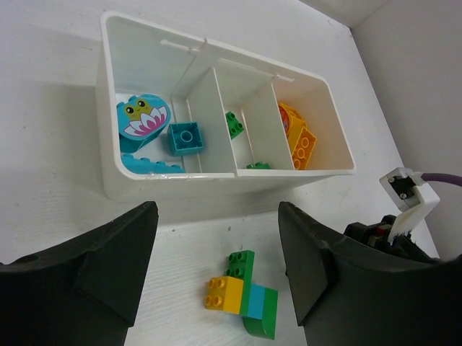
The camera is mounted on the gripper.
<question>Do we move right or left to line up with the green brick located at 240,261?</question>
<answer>right</answer>
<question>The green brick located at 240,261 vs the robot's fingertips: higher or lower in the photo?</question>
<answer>lower</answer>
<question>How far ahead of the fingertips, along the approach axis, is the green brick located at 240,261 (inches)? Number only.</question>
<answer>1.5</answer>
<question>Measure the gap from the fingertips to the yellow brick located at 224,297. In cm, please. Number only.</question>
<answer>15.0</answer>
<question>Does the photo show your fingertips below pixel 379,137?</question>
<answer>yes</answer>
